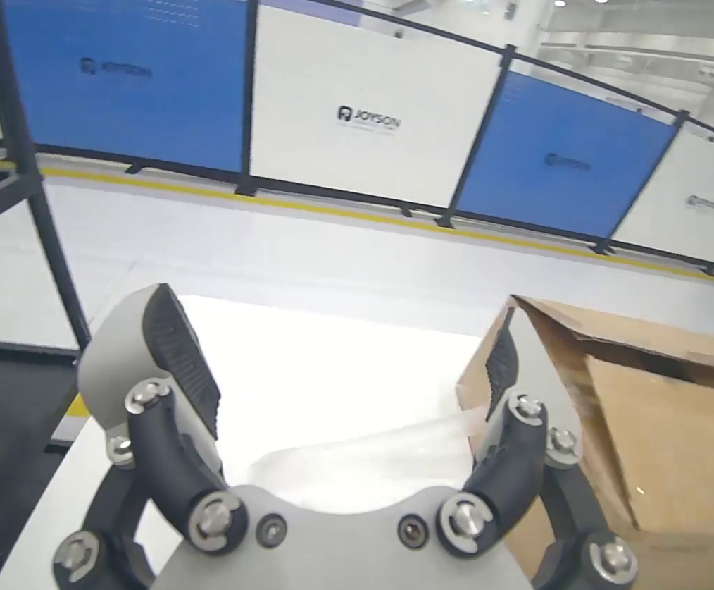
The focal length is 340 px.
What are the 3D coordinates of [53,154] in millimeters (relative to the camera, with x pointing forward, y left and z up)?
(1926, 1895, 882)

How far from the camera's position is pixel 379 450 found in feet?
1.220

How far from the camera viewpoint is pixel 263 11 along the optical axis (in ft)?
5.563

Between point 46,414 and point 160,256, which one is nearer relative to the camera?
point 46,414

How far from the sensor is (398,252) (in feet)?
6.948

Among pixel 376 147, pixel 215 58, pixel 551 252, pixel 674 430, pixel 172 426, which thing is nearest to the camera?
pixel 172 426

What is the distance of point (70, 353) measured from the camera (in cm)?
57.9

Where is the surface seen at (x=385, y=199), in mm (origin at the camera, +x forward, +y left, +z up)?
(2479, -211, 699)

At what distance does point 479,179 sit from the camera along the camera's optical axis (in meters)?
2.454

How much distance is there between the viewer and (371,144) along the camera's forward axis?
2.233 metres

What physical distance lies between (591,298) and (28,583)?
2725 mm

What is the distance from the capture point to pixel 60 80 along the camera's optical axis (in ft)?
5.570

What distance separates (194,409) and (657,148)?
346.5 centimetres

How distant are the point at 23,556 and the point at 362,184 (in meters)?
2.398

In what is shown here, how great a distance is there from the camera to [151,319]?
9.0 centimetres

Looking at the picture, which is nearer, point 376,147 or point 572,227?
point 376,147

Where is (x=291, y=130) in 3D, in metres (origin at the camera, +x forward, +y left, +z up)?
(2.105, 0.413, 1.047)

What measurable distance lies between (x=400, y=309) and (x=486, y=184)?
1.417 metres

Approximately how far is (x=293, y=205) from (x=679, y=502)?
2.321 m

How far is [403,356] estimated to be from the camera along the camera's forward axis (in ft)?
1.636

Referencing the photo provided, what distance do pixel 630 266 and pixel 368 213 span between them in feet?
7.547

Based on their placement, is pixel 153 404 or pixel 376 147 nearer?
pixel 153 404

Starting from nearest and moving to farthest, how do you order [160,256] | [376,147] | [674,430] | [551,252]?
[674,430] → [160,256] → [376,147] → [551,252]
